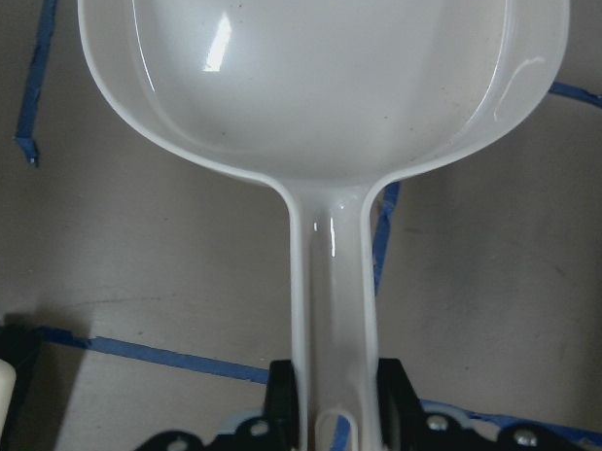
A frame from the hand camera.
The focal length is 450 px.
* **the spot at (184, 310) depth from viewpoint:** 304mm
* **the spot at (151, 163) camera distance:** 299mm
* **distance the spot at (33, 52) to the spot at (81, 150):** 69mm
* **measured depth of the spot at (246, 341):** 308mm
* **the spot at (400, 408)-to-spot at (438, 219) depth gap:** 188mm
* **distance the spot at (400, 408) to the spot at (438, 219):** 207mm
